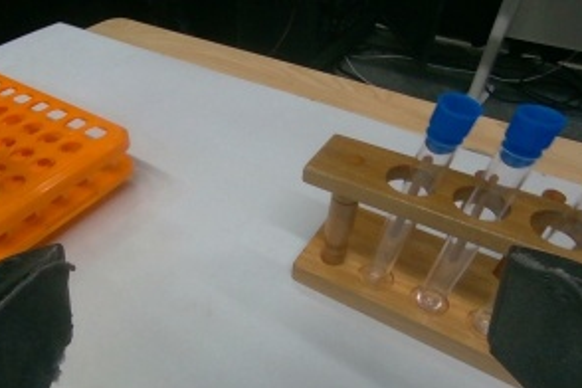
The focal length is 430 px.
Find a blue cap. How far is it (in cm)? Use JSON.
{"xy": [458, 109], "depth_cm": 15.8}
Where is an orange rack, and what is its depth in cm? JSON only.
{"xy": [50, 157], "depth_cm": 28.1}
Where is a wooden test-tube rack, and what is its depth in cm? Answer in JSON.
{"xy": [353, 169], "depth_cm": 19.8}
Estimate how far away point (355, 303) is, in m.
0.242
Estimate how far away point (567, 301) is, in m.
0.068
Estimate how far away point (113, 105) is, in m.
0.423
